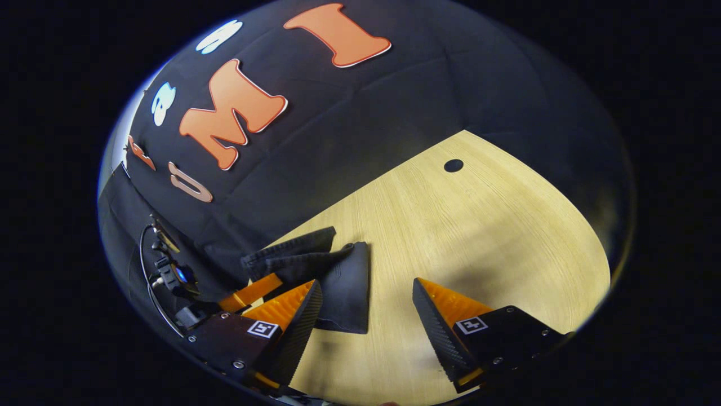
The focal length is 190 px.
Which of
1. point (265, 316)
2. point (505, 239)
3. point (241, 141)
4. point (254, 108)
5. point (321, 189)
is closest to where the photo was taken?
point (265, 316)

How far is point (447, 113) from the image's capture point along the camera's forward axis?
0.442 metres

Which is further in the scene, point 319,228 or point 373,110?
point 319,228

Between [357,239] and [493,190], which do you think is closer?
[493,190]

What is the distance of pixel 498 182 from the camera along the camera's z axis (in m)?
0.293

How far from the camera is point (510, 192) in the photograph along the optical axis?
26.0 cm

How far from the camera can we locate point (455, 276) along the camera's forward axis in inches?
9.33

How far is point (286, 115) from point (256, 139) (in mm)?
123

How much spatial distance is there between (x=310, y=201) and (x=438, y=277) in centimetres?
51.1

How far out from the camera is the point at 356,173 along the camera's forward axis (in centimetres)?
56.3

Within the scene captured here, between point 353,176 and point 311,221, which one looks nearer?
point 353,176

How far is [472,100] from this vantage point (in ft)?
1.313

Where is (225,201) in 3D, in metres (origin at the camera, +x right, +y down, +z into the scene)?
(-0.607, -0.033, 0.630)

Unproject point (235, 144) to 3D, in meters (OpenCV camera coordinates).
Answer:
(-0.384, -0.217, 0.412)

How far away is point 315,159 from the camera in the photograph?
1.663 ft

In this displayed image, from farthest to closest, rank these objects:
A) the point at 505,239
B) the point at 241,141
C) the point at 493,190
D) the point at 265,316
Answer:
the point at 241,141
the point at 493,190
the point at 505,239
the point at 265,316

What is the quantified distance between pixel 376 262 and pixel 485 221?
232 millimetres

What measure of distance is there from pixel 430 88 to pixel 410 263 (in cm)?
51.4

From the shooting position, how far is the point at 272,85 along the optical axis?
0.311 m

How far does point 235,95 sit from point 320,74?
0.241m

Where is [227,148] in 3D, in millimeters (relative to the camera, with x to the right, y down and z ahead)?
(-421, -210, 415)

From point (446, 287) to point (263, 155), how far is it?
0.585 m

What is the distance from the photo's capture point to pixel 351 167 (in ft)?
1.791
